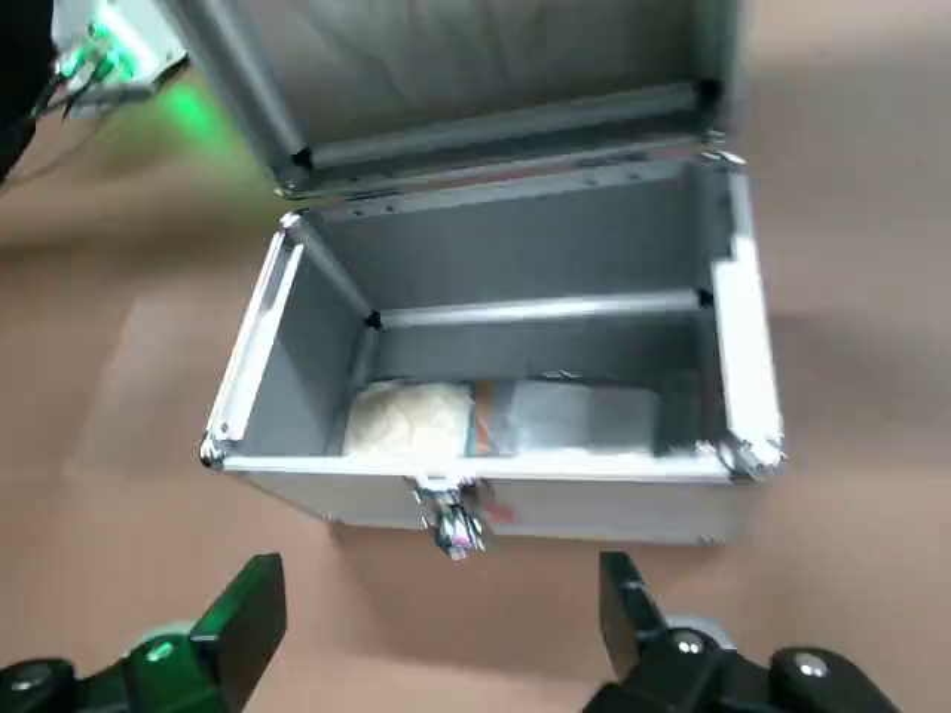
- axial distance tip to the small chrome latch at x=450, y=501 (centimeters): 7.7
